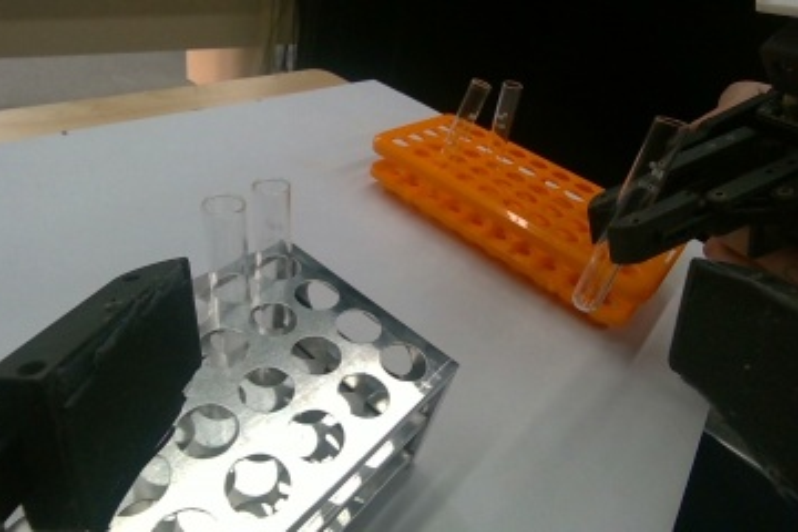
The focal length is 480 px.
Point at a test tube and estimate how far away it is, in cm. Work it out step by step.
Pixel: (222, 207)
Opposite edges: (209, 259), (247, 257)
Apparent size = √((247 - 209)² + (259 - 257)²) = 38 px
Real size ≈ 1.4 cm
Depth = focal length · real size / apparent size = 480 · 1.4 / 38 = 17.7 cm
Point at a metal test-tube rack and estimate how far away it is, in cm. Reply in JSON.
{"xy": [315, 391], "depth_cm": 16.7}
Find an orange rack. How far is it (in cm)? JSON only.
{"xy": [486, 187], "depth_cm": 37.5}
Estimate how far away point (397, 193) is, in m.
0.430
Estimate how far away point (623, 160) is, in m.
1.011
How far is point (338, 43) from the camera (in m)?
1.415
